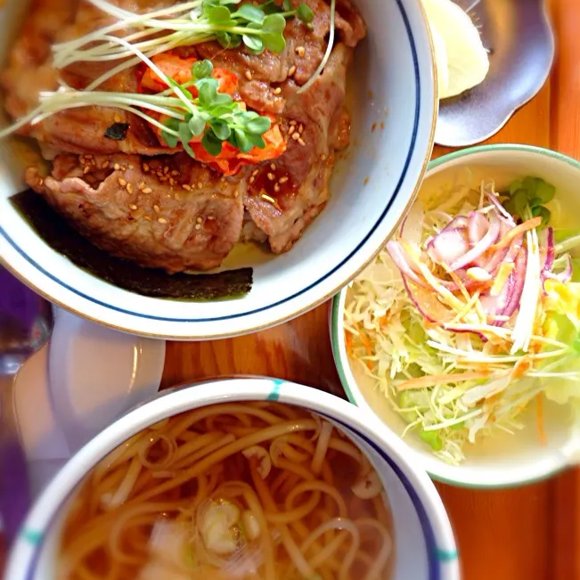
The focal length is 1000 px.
Q: How much length does the green microgreen garnish near (186, 25) have?
A. 3.2 inches
B. 7.0 inches
C. 15.0 inches
A: A.
Q: From the green microgreen garnish near (186, 25), how far is the purple object near (491, 8)?
A. 8.1 inches
B. 3.2 inches
C. 5.1 inches
A: C.
Q: Camera-wise, the green microgreen garnish near (186, 25) or the purple object near (491, 8), which is closer?
A. the green microgreen garnish
B. the purple object
A: A.
